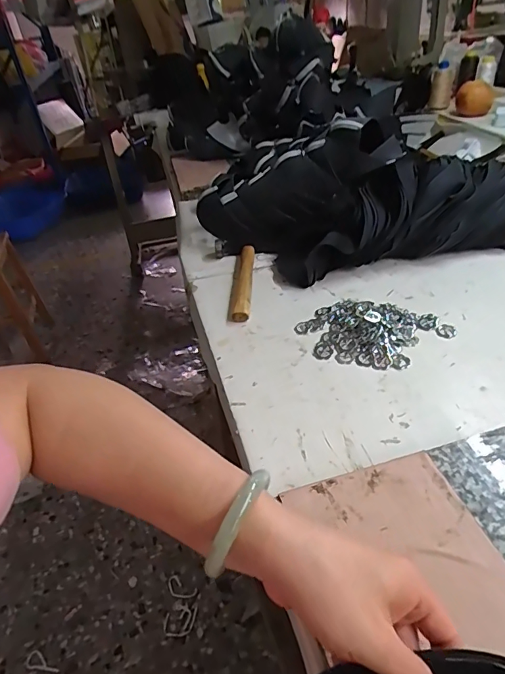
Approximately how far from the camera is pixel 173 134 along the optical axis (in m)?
1.523

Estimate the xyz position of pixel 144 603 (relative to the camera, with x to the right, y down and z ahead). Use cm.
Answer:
(-25.3, 62.3, 105.3)

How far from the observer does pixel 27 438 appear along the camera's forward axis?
28.9 centimetres

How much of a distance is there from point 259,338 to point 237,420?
0.158 metres

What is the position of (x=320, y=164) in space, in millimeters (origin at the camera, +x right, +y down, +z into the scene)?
(131, -332, 869)

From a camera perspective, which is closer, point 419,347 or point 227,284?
point 419,347

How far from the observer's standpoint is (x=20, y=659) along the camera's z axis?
0.986 m

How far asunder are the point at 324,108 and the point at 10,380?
1.204 metres

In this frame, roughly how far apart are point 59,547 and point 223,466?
1.142 metres

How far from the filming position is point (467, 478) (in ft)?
1.322

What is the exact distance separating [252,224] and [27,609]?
1.031m

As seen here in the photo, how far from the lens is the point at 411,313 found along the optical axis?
64.5cm

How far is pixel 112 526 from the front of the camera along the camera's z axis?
121.6cm

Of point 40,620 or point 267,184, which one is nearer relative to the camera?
point 267,184

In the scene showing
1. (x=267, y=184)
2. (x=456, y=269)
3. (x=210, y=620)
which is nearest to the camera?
(x=456, y=269)

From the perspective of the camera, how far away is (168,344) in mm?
1869

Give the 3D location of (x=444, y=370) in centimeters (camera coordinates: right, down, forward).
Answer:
(23.5, 4.1, 55.1)

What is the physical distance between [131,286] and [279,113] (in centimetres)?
136.1

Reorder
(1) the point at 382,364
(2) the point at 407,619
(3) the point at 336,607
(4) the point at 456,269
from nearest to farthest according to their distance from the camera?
(3) the point at 336,607 → (2) the point at 407,619 → (1) the point at 382,364 → (4) the point at 456,269

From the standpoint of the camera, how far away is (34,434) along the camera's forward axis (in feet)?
0.946

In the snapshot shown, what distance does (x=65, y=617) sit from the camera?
104.7cm

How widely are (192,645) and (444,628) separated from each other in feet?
2.992

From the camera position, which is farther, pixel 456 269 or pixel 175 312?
pixel 175 312
